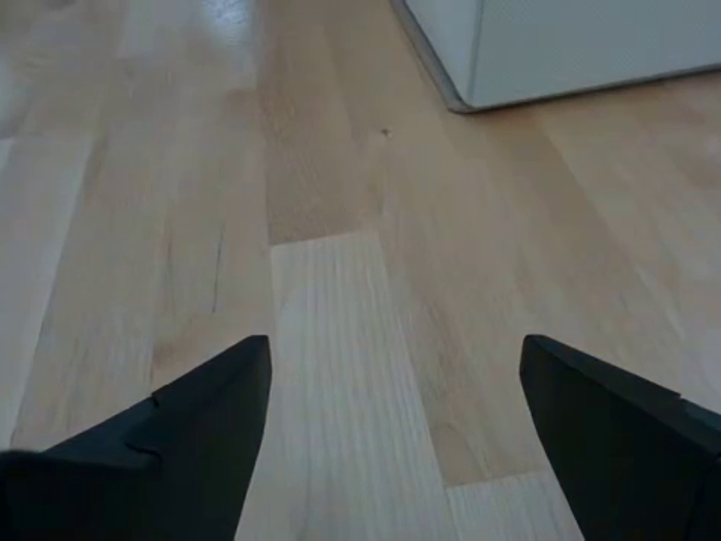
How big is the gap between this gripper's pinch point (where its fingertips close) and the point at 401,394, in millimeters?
45

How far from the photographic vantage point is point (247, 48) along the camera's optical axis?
0.955ft

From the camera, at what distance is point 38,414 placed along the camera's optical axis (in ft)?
0.498

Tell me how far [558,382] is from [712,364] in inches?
3.72

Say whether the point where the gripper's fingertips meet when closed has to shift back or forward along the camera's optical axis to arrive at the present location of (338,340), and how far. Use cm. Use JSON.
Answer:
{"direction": "forward", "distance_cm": 5.4}

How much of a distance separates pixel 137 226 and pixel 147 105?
9.3 cm

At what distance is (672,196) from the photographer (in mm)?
198

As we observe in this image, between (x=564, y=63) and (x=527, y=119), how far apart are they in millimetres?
30

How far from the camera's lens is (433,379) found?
0.502 ft

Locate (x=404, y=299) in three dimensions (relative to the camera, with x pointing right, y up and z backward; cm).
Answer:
(1.5, -1.0, -17.2)

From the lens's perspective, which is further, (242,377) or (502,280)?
(502,280)

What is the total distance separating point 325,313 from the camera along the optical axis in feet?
0.559

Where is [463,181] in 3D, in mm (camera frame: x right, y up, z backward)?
(44, 38, -209)

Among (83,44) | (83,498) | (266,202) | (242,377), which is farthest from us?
(83,44)

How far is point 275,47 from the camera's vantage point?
0.290 metres

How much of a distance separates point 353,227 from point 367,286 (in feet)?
0.098

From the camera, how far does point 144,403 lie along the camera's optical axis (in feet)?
0.233

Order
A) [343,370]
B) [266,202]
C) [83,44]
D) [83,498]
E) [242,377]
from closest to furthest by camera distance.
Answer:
[83,498]
[242,377]
[343,370]
[266,202]
[83,44]

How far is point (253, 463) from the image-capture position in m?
0.093

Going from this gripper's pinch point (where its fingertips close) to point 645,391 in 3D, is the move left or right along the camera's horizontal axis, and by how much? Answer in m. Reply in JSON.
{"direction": "right", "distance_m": 0.038}

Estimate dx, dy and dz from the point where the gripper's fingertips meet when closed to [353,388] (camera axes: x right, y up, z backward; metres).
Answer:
(-0.010, -0.018, -0.043)

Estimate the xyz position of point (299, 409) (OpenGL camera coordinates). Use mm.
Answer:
(-19, -43, -149)

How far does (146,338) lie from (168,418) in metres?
0.112

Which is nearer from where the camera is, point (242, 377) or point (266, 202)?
point (242, 377)

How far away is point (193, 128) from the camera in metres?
0.244

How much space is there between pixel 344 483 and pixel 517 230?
114mm

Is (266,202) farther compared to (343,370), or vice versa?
(266,202)
